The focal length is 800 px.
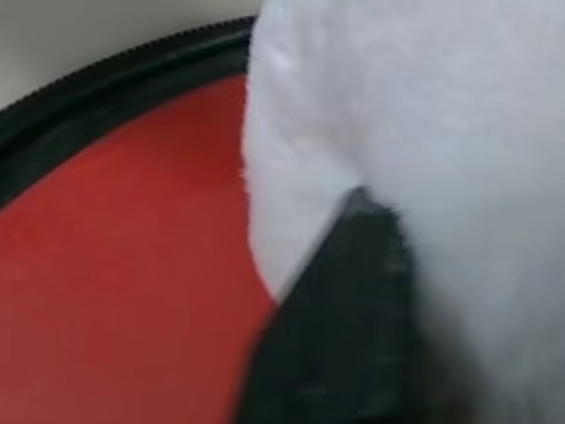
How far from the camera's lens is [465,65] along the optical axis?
2.89 inches

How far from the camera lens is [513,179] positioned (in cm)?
6.8

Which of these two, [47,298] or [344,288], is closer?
[344,288]

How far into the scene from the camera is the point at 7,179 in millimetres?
162

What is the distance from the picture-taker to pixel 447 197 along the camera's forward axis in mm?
71

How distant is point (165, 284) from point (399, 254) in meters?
0.09

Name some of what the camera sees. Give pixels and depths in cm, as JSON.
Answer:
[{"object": "white plush toy", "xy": [485, 165], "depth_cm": 7.0}]

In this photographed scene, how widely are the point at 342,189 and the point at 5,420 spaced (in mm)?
85

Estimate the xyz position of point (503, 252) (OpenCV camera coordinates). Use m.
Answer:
(0.019, 0.004, 0.069)

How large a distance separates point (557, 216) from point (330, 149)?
0.03 m

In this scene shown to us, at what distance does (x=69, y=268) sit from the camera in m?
0.15

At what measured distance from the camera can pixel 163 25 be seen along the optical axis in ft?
0.61

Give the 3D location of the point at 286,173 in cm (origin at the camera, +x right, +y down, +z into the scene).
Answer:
(0.1, -0.5, 9.4)

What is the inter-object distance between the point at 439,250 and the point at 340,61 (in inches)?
0.99

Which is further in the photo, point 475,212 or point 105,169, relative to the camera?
point 105,169

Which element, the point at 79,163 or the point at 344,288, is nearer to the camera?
the point at 344,288

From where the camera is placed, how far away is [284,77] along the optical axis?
0.09 m

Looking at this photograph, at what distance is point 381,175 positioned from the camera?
80 mm
